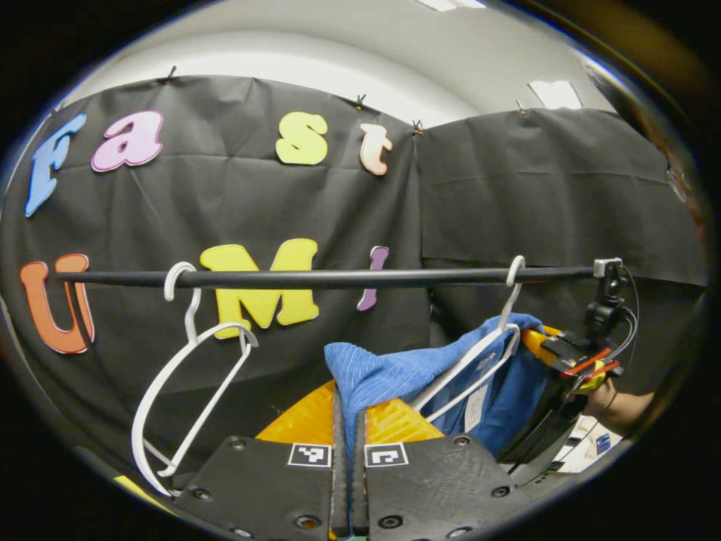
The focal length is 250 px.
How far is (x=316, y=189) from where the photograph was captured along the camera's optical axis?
2.142 ft

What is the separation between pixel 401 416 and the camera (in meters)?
0.087

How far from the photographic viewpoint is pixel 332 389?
4.48 inches

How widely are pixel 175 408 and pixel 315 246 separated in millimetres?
696

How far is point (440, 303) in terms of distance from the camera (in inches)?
38.84

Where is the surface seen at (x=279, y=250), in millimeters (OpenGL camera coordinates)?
(-214, 60, -604)

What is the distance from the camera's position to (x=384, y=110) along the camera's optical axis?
76.5cm

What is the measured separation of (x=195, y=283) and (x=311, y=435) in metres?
0.158

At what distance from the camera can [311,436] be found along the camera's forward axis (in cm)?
7.0

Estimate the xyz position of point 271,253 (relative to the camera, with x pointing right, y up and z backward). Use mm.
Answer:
(-233, 51, -593)

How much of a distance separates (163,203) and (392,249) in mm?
777

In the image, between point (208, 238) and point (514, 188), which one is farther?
point (514, 188)

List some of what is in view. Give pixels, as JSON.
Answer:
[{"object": "blue garment", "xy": [396, 372]}]

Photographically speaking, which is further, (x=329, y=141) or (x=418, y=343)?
(x=418, y=343)

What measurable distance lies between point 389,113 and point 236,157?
26.61 inches

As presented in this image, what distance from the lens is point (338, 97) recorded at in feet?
2.061

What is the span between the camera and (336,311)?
748 mm

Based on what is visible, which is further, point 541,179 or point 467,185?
point 467,185
